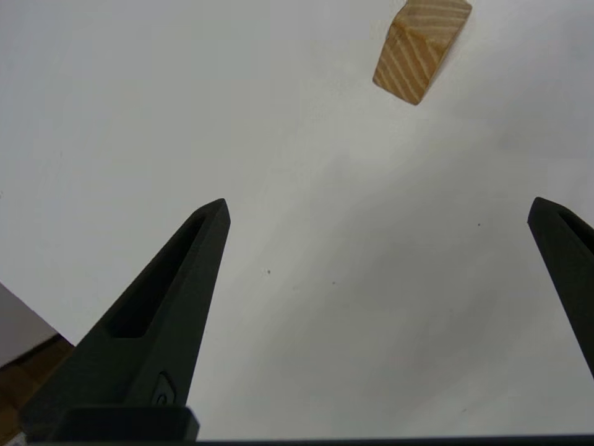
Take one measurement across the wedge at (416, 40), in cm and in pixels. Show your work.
Physical size ≈ 2.6 cm
Edges: (390, 26), (446, 57)
Apparent size = √((446 - 390)² + (57 - 26)²) = 64 px
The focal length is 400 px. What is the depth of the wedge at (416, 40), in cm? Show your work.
Depth = focal length · physical size / apparent size = 400 · 2.6 / 64 = 16.2 cm
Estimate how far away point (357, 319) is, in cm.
22.8
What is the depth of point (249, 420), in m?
0.264
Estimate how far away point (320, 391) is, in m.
0.247
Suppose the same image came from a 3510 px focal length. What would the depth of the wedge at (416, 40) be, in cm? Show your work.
Depth = focal length · physical size / apparent size = 3510 · 2.6 / 64 = 142.6 cm
